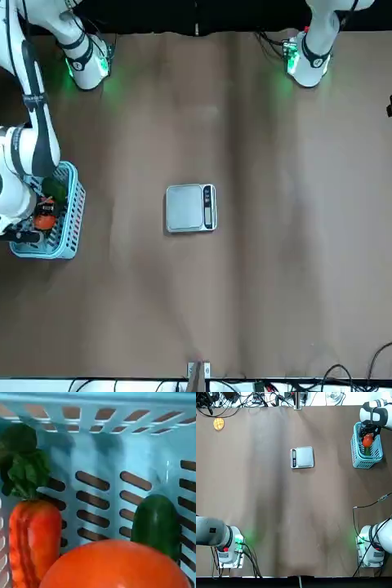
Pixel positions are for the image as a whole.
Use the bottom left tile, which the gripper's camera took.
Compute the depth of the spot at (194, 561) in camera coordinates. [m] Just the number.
0.221
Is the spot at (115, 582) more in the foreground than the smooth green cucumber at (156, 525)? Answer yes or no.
yes
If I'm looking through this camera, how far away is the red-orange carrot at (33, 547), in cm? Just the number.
22.7
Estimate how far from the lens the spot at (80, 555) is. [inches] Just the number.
5.1
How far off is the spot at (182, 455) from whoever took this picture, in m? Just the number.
0.241
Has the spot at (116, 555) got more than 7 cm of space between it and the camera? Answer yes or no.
yes
